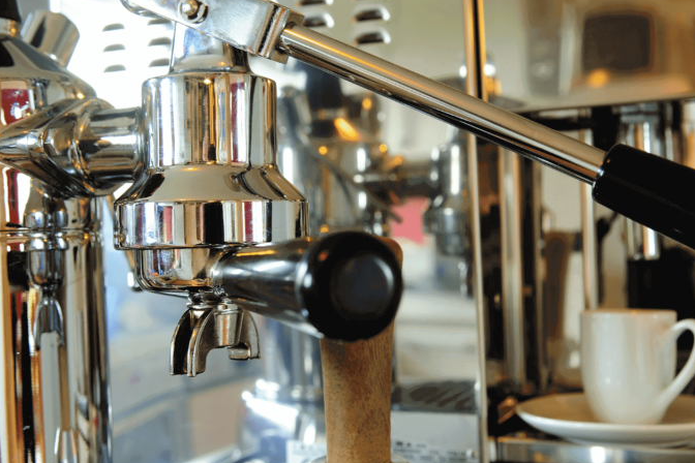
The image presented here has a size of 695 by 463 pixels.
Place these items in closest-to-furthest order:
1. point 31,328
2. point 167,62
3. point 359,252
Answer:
1. point 359,252
2. point 31,328
3. point 167,62

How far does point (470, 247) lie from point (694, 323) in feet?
0.48

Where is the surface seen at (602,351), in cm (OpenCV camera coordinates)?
(15, 7, 49)

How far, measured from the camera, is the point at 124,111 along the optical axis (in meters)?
0.34

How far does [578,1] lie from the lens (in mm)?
464

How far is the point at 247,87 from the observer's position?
0.30m

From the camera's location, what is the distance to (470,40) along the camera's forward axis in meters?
0.48

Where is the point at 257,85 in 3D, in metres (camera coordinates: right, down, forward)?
(-0.03, -0.05, 0.30)

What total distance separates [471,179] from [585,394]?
0.51ft

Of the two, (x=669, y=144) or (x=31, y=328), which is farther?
(x=669, y=144)

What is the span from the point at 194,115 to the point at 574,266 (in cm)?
39

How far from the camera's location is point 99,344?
41 centimetres

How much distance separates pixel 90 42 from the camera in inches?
22.6

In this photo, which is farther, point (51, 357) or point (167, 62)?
point (167, 62)

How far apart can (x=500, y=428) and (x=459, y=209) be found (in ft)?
0.44

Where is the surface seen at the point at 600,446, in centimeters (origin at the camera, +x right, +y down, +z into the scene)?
(14, 12, 45)

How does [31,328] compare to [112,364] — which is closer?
[31,328]

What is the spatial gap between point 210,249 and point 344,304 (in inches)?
3.4

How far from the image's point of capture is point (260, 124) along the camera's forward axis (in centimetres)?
30

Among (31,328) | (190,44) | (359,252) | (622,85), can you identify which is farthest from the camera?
(622,85)

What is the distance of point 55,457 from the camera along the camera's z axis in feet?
1.26

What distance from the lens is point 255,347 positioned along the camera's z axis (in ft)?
0.99

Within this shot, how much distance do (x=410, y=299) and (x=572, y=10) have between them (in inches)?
7.4
